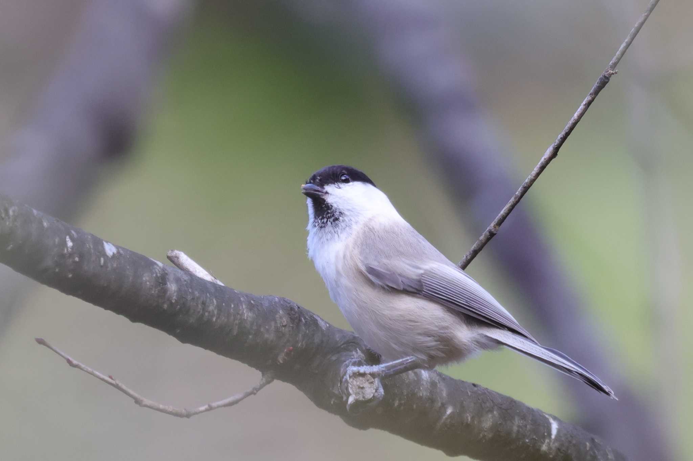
How far is the willow tit at (407, 284) from me, looking through this camera? Answer in centimeters. Roughly is fine.
Approx. 25 centimeters
Tell me the distance from the viewpoint to the small side twig at (154, 404). Answer in centimeters. Roughly is fine.
Approx. 19 centimeters
wondering how long the small side twig at (154, 404) is
Answer in centimeters. Roughly is fine.
Approx. 6 centimeters
